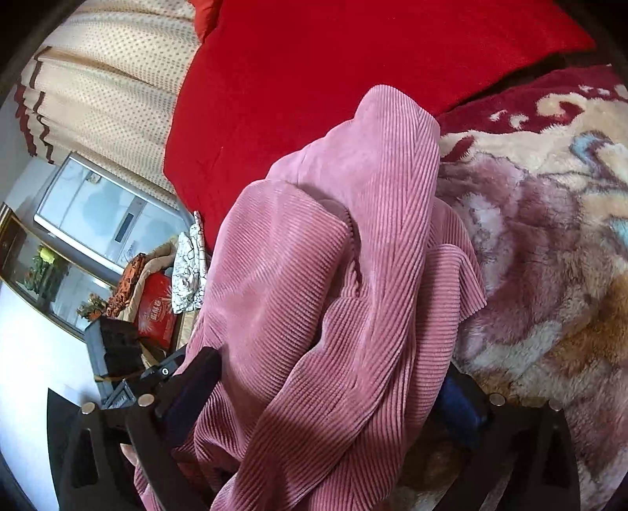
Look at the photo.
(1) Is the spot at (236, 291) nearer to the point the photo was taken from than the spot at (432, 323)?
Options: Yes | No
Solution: No
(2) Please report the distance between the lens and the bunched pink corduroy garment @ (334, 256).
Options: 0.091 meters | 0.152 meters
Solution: 0.091 meters
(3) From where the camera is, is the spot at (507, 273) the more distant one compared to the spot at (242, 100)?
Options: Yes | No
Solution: No
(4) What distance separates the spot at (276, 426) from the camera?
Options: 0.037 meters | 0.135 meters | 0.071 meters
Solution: 0.071 meters
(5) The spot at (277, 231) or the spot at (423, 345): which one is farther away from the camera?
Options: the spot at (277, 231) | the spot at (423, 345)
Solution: the spot at (277, 231)
